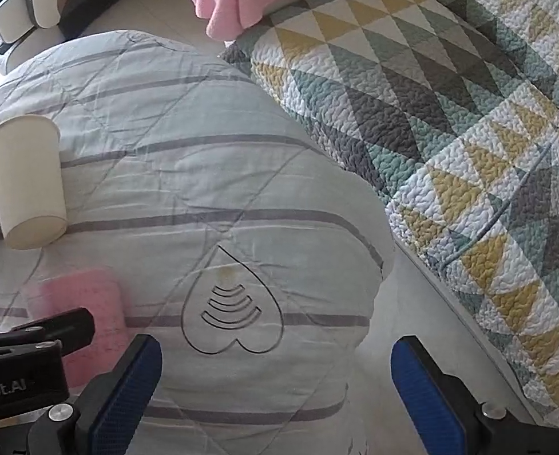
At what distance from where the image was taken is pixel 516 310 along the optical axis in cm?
52.8

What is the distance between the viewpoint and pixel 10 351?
0.091 metres

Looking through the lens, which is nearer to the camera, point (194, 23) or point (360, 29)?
point (360, 29)

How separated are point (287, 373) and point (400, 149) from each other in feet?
1.783

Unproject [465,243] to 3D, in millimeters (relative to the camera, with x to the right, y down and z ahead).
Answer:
(335, 24, 574)

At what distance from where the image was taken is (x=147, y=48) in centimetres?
29.8

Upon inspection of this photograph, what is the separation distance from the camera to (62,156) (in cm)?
26.4

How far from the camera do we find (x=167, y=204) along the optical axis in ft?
0.789

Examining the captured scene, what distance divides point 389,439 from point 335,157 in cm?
71.7

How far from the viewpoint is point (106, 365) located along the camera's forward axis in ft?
0.598

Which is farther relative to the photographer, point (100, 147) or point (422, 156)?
point (422, 156)

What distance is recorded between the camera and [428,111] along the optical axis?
657mm

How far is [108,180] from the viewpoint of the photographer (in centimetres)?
25.2

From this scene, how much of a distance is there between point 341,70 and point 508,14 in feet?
1.668

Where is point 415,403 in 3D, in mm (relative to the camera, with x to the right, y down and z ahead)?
(43, 55, 96)

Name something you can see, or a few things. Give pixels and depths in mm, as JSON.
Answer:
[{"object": "quilted sofa", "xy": [510, 143], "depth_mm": 618}]

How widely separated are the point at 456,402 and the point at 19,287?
0.304 metres
